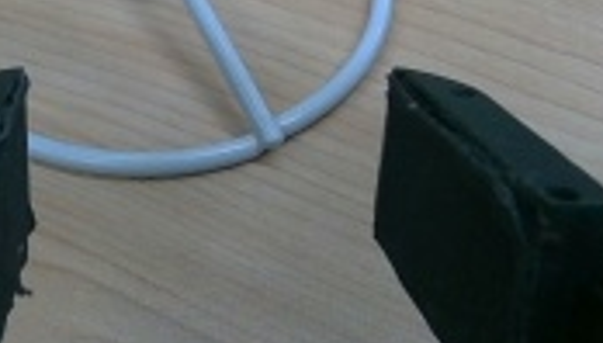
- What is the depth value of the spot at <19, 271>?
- roughly 9.1 cm
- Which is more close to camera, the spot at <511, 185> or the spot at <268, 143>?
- the spot at <511, 185>
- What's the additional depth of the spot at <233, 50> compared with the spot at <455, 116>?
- roughly 8.6 cm
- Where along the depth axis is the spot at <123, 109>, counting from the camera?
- roughly 18.0 cm
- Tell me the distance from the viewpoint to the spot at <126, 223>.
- roughly 16.3 cm
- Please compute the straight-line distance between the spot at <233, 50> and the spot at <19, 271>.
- roughly 9.9 cm
